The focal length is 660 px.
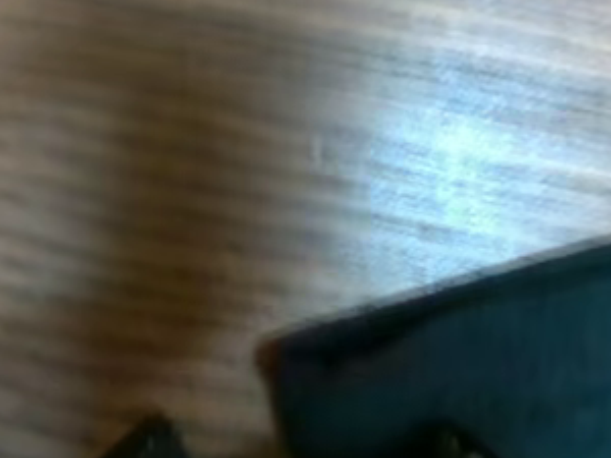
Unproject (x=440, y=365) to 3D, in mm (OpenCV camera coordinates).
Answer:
(20, 20, 100)

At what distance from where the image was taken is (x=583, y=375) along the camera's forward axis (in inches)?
3.98

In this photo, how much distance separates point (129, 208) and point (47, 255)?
1.4 cm

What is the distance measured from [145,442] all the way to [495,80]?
7.1 cm

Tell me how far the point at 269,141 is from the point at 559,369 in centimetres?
5.6

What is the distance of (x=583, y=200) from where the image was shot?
0.100 m

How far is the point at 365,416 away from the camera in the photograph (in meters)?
0.100

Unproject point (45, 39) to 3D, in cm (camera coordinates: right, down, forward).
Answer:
(-3.8, -2.7, 9.5)

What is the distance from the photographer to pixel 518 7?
98 millimetres

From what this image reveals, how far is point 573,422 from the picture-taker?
4.02 inches

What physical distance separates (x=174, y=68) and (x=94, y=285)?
0.034 metres

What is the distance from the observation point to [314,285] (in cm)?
9.9

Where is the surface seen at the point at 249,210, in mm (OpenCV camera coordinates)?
(-8, -3, 98)

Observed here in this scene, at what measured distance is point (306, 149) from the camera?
0.321 ft

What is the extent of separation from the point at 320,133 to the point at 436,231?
0.075 feet

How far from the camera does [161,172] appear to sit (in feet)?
0.319

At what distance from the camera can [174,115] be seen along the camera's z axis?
0.097 m

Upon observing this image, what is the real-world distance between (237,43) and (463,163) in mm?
38
